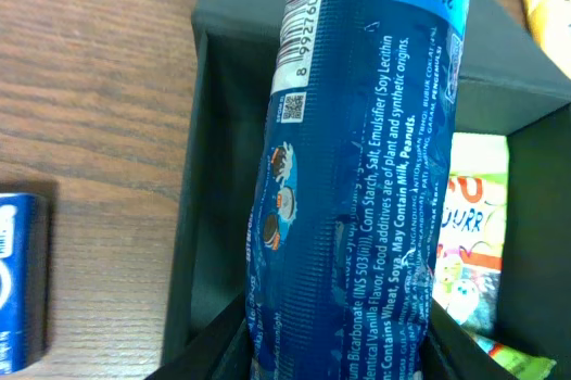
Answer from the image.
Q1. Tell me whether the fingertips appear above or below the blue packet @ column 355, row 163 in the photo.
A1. below

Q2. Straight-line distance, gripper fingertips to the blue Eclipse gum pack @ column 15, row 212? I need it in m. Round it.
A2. 0.16 m

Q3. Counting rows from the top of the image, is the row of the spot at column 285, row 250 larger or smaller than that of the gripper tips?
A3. smaller

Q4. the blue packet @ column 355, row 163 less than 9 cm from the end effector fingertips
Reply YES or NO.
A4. YES

